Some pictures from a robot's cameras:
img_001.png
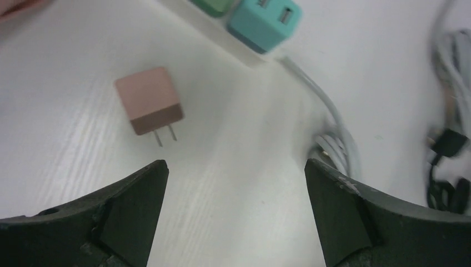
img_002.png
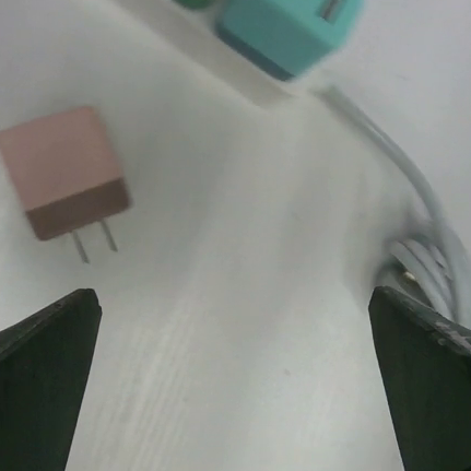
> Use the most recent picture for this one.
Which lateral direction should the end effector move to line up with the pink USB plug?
left
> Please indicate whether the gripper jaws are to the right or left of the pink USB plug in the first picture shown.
right
